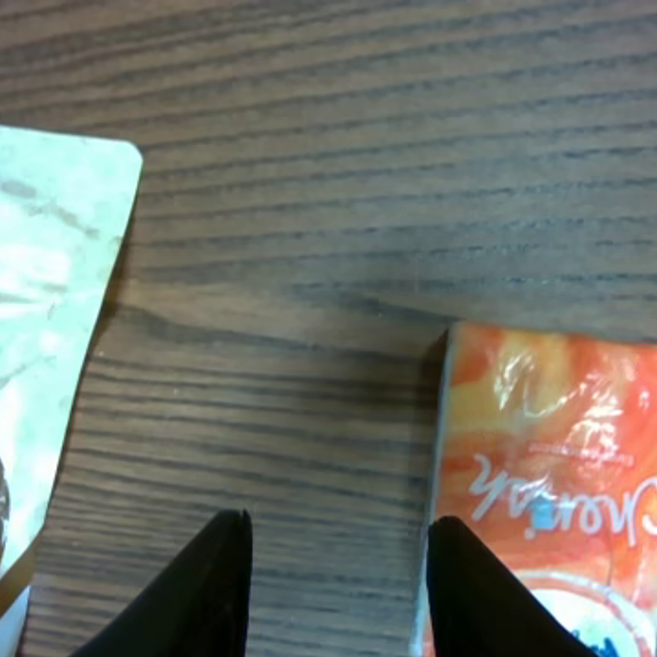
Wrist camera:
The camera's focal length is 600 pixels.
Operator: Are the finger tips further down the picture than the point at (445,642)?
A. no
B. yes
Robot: A
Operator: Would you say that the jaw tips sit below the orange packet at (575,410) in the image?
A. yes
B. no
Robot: A
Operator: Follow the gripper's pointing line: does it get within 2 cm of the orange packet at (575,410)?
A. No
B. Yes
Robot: A
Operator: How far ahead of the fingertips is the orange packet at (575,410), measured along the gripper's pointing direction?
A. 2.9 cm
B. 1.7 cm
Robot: A
